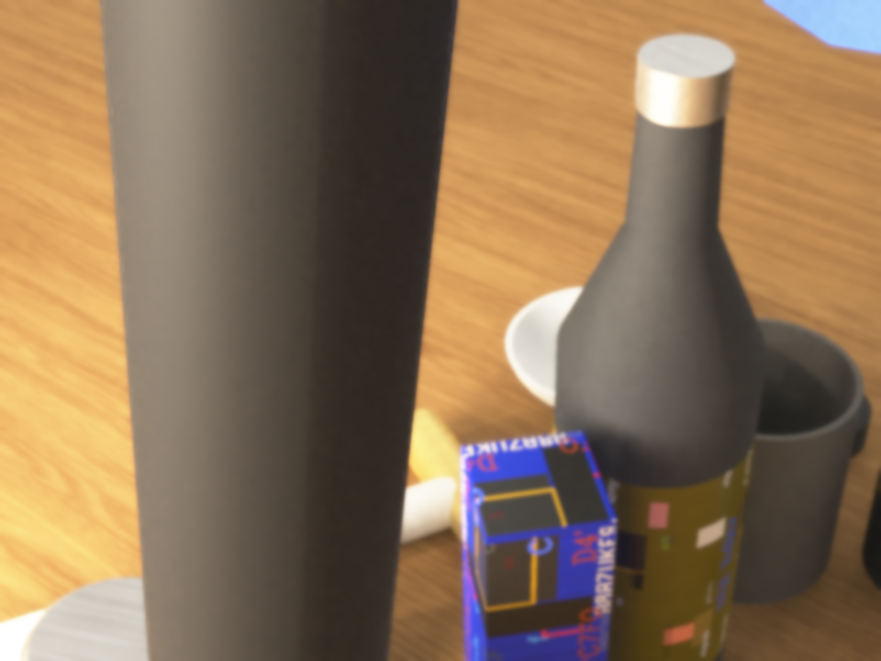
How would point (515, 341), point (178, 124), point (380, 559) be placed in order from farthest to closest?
point (515, 341) > point (380, 559) > point (178, 124)

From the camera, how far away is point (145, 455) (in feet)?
0.940

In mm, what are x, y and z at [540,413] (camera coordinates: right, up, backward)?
(55, -45, -773)

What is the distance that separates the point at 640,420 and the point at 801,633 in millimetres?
211

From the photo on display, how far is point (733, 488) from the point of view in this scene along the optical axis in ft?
1.722

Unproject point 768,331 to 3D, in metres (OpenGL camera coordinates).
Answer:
(0.154, -0.001, -0.668)

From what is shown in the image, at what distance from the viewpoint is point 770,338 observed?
670 mm

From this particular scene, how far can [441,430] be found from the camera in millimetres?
726

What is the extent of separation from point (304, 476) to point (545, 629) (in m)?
0.235

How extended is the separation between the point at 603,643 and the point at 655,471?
6.3 cm

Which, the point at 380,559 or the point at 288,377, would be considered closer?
the point at 288,377

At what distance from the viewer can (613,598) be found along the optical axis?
55.0cm

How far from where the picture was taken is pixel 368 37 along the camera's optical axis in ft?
0.709

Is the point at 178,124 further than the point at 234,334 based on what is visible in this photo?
No

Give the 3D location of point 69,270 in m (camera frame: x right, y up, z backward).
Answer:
(-0.233, 0.038, -0.893)

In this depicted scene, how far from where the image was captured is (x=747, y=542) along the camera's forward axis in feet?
2.092

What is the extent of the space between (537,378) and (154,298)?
539 mm

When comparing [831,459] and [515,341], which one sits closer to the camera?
[831,459]

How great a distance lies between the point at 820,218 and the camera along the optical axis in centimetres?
91.9

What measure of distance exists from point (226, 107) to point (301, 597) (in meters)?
0.119

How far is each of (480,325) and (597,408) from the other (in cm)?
34.0

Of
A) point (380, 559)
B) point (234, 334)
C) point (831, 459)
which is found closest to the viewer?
point (234, 334)

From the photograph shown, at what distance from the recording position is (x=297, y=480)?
0.898 feet
